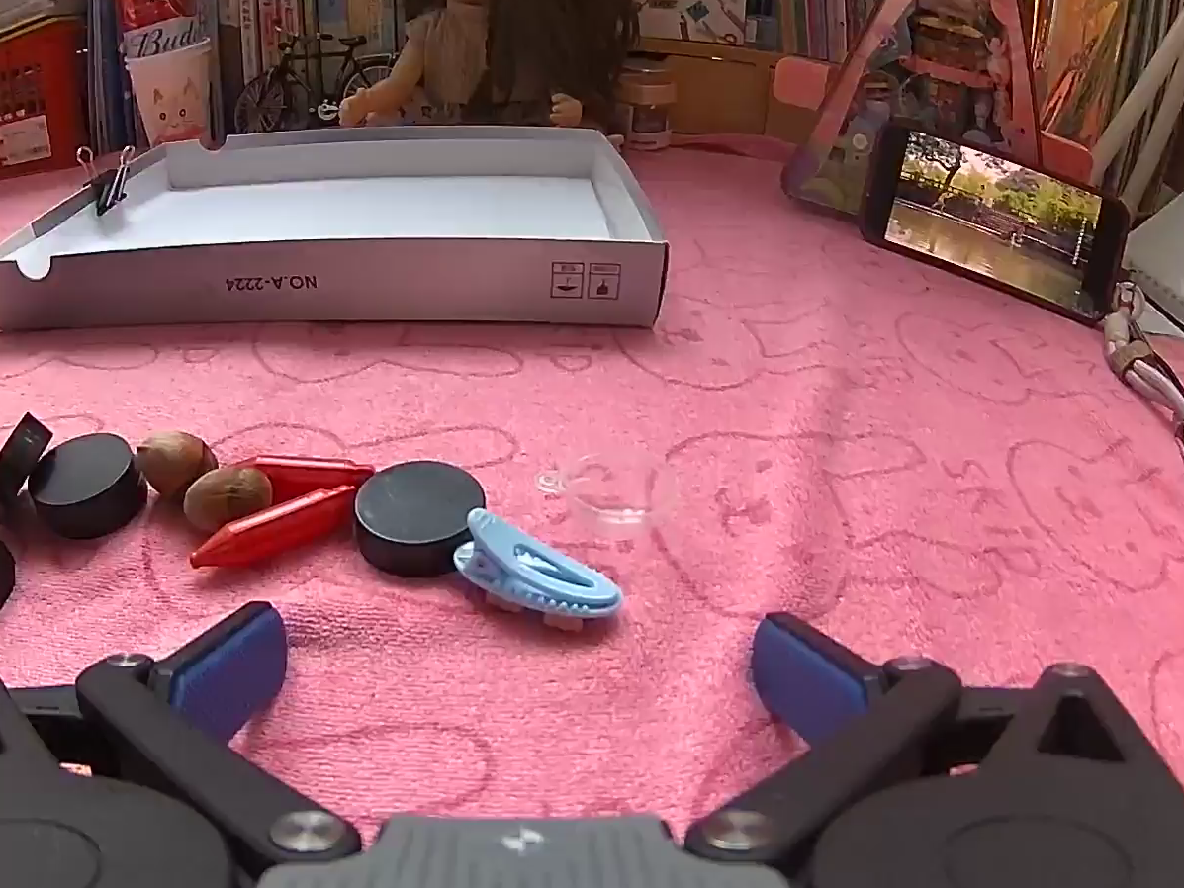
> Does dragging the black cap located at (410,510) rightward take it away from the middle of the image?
no
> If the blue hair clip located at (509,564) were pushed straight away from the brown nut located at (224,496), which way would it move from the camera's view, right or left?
right
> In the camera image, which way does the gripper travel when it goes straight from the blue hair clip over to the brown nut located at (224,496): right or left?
left
